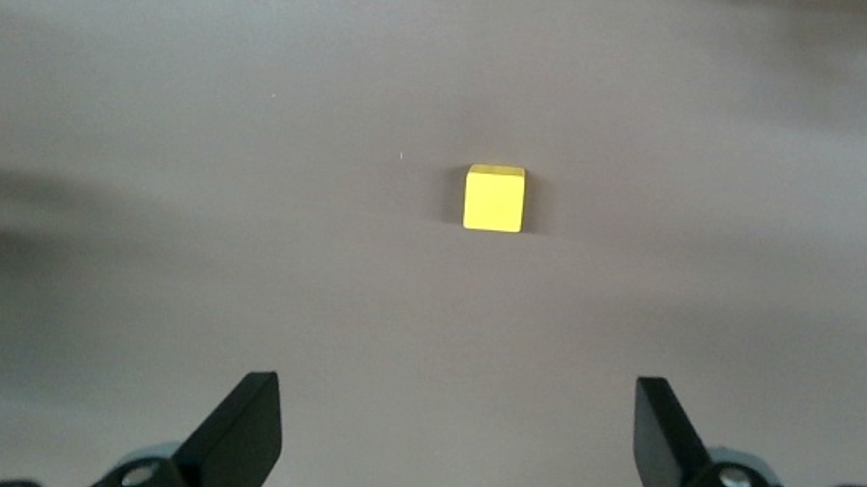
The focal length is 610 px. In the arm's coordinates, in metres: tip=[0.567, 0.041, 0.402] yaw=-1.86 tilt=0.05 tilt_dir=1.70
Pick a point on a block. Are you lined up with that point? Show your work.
Block: pixel (496, 201)
Where the gripper would land: (507, 184)
Gap right in the image ≈ -0.009 m
Gap up in the image ≈ -0.014 m
Image right, in the arm's axes = (cos(yaw), sin(yaw)) = (cos(-1.86), sin(-1.86)) = (-0.285, -0.958)
Image up, in the arm's axes = (-sin(yaw), cos(yaw)) = (0.958, -0.285)
Move = gap right × image right + gap up × image up = -0.009 × (-0.285, -0.958) + (-0.014) × (0.958, -0.285) = (-0.011, 0.013) m
New position = tip + move = (0.567, 0.041) + (-0.011, 0.013) = (0.556, 0.054) m
Length of the move = √((-0.011)² + 0.013²) = 0.017 m
Lined up (within 0.02 m)? 0.017 < 0.02, so yes
